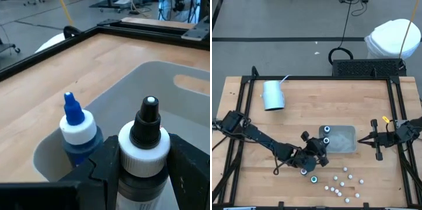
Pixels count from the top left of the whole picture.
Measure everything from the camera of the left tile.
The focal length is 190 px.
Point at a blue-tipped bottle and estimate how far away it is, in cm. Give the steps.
Pixel: (75, 126)
Edges: (62, 133), (93, 118)
Apparent span = √((93 - 62)² + (133 - 118)²) = 34 px
Physical span ≈ 2.6 cm
Distance from the camera = focal length × physical span / apparent span = 190 × 2.6 / 34 = 14.5 cm
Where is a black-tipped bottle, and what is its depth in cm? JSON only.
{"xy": [146, 140], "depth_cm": 9.2}
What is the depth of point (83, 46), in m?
0.547
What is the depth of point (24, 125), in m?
0.306
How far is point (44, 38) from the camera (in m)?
3.045
